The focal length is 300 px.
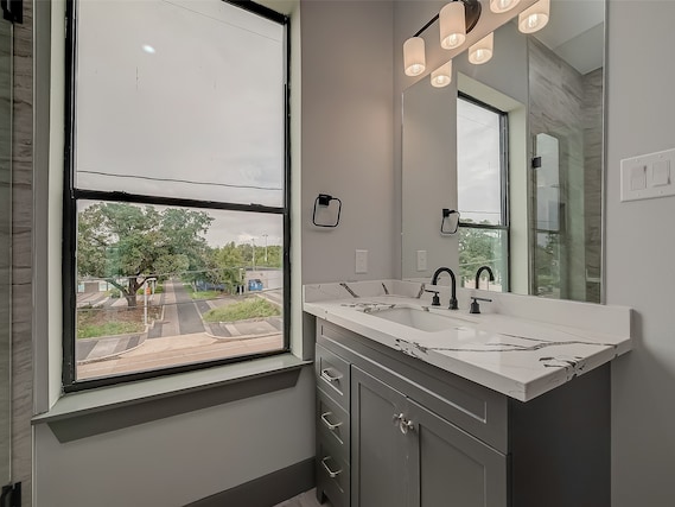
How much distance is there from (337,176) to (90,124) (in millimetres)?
1066

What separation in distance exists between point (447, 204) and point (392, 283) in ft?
1.82

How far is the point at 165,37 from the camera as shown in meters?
1.36

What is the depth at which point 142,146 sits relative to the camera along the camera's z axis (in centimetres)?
130

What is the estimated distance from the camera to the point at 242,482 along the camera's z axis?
1.38 m

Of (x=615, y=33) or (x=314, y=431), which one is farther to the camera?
(x=314, y=431)

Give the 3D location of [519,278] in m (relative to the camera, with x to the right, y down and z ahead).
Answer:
(0.72, 0.10, 1.17)

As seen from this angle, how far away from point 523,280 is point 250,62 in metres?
1.64

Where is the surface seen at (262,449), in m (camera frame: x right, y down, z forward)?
(-0.35, 0.93, 1.43)

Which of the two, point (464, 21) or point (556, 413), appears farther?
point (464, 21)

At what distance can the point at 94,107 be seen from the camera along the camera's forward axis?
122 centimetres

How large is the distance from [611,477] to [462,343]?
2.09 feet

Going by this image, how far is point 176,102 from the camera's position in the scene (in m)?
1.37

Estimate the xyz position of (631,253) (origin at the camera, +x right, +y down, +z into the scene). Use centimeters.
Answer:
(85, 0, 85)

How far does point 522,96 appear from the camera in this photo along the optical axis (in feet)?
3.85

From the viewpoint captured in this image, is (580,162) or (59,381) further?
(59,381)

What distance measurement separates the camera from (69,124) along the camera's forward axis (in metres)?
1.19

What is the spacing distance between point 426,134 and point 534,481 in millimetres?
1517

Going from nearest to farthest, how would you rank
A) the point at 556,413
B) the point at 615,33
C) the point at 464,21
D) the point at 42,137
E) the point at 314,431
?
the point at 556,413
the point at 615,33
the point at 42,137
the point at 464,21
the point at 314,431

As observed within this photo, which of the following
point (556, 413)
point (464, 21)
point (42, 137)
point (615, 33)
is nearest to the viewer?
point (556, 413)

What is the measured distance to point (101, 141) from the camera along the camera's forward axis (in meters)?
1.23

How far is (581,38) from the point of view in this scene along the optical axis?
967 millimetres

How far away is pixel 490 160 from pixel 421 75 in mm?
687
